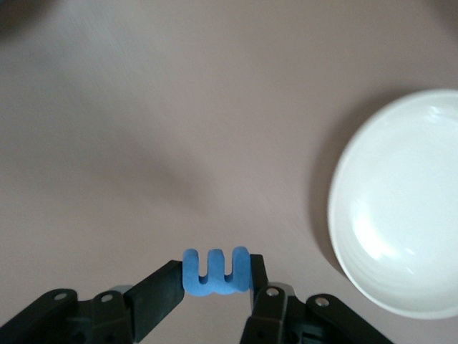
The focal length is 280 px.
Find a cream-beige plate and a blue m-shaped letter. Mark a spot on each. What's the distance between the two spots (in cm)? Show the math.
Cream-beige plate: pixel (400, 208), depth ≈ 25.9 cm
Blue m-shaped letter: pixel (215, 272), depth ≈ 14.4 cm
Difference across the image ≈ 16.9 cm
Depth difference = 25.9 - 14.4 = 11.5 cm
Total distance = √(difference across the image² + depth difference²) = √(16.9² + 11.5²) = 20.4 cm
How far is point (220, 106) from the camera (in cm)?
24.0
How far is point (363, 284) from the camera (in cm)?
24.8
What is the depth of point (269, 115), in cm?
24.5
